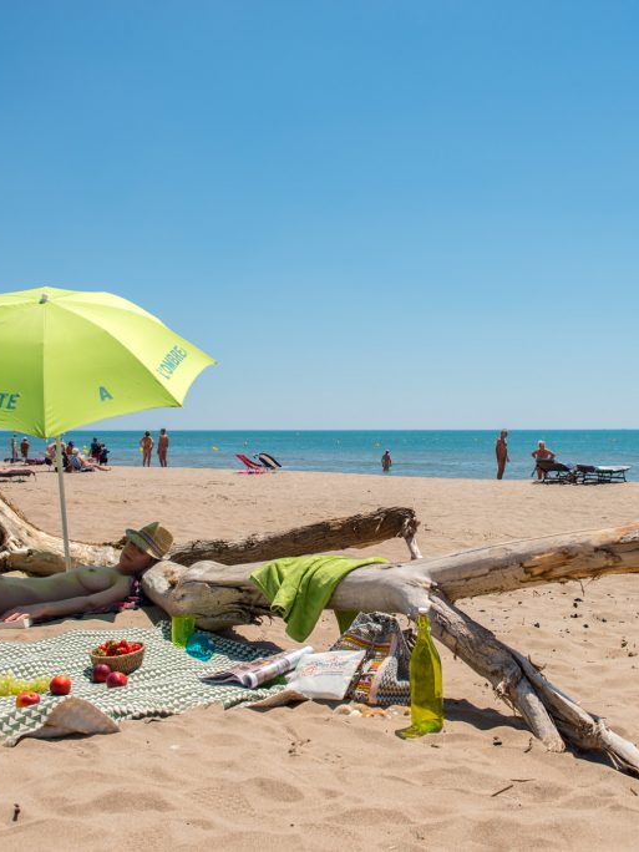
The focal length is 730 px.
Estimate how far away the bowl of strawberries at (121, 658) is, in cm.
425.8
